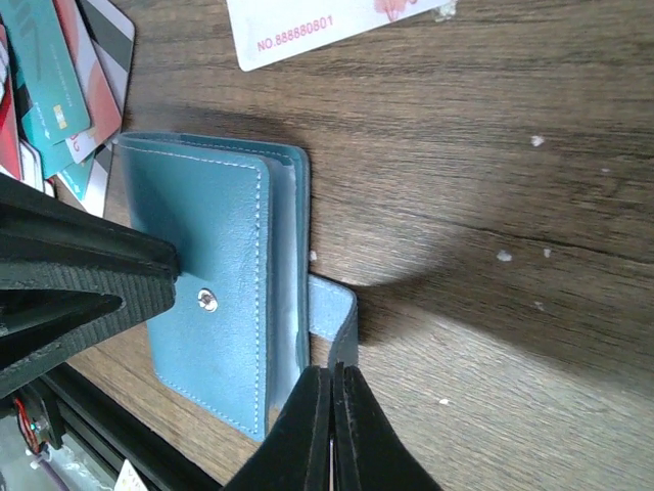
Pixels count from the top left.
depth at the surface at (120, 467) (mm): 313
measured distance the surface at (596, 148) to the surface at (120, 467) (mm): 374
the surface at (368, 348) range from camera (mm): 128
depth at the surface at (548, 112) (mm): 81
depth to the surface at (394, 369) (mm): 125
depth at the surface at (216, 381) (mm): 146
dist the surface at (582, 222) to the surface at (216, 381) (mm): 126
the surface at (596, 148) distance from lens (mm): 78
